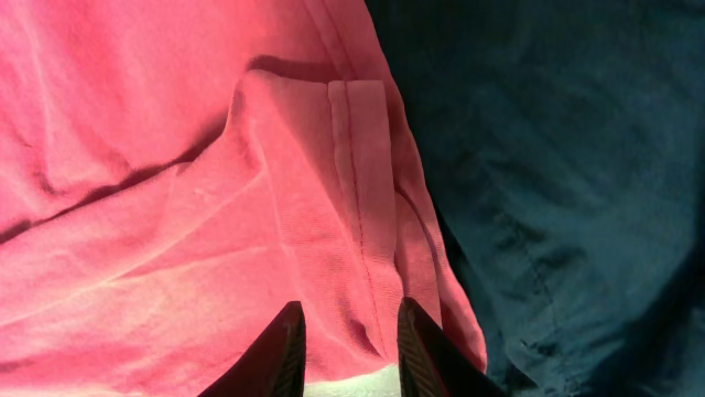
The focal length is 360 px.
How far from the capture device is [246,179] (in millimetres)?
139

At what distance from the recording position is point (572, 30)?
0.374 feet

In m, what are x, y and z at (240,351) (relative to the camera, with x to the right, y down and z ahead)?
(-0.052, 0.074, 0.171)

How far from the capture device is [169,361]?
17.7 centimetres

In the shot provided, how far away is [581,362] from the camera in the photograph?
0.489 ft

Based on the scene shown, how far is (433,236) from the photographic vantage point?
0.129 m

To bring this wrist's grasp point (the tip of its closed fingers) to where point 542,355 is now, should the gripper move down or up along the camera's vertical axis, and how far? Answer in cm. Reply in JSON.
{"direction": "down", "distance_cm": 3.0}

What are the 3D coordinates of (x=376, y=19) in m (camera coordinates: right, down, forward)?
(0.009, -0.060, 0.120)

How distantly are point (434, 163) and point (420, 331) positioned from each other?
0.221ft

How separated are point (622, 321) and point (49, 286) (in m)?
0.251

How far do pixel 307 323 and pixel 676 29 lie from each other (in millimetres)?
168

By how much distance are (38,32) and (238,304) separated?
0.133 m

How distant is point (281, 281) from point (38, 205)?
11.3 cm

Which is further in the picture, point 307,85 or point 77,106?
point 77,106

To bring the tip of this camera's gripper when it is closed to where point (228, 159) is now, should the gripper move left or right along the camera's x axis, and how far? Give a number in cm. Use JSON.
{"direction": "left", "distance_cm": 4.6}

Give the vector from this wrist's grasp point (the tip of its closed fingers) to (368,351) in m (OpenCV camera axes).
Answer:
(0.008, 0.030, 0.055)

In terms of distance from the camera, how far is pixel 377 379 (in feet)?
0.561

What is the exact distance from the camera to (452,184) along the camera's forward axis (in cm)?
12.8

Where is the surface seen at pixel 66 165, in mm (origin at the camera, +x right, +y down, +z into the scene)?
(-119, -13, 149)

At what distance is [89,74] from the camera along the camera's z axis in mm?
138

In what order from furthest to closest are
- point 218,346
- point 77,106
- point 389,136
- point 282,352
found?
point 218,346
point 77,106
point 389,136
point 282,352

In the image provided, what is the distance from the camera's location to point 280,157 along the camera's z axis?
0.128 m

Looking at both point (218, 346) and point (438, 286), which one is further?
point (218, 346)

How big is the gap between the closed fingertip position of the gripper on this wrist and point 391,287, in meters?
0.038

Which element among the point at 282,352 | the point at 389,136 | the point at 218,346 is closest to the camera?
the point at 282,352

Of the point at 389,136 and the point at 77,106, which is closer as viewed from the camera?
the point at 389,136

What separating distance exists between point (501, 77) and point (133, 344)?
0.203 m
